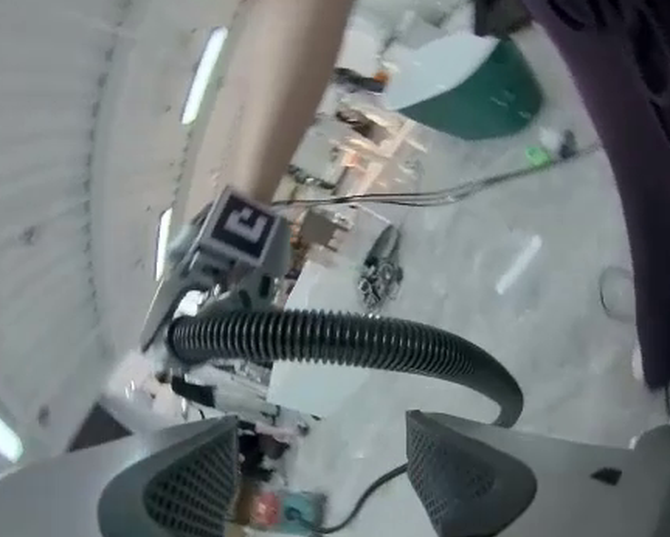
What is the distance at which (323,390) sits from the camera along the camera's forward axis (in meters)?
1.636

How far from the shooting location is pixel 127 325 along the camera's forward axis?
3.093 meters

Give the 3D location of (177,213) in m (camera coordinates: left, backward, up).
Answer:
(2.633, -3.509, 1.005)

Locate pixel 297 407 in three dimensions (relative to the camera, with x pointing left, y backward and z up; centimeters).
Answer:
(31.2, -172.4, -115.4)

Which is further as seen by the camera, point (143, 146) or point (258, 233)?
point (143, 146)

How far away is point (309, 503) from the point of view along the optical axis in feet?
3.614

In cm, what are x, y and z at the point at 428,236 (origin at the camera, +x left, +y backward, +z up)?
(-72.2, -176.9, 25.5)

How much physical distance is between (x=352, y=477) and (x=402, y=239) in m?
1.931

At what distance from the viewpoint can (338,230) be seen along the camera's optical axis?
382.4 centimetres

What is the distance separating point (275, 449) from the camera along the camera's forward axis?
200.3cm

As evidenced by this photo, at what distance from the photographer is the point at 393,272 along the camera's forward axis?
1960 mm

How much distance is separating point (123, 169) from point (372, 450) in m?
3.455

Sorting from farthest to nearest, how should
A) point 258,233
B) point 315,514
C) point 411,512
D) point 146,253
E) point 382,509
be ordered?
point 146,253 > point 315,514 > point 382,509 > point 411,512 > point 258,233

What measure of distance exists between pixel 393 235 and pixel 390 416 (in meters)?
1.593

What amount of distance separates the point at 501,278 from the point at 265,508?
1.938 meters

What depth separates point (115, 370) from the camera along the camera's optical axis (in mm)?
2510

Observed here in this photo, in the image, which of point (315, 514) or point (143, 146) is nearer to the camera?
point (315, 514)

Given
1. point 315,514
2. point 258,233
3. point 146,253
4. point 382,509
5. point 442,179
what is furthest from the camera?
point 146,253

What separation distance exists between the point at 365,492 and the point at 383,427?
408 mm

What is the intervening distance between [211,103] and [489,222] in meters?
3.799

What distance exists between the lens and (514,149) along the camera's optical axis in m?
1.226

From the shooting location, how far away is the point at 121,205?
2.164 m

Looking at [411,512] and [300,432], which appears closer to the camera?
[411,512]
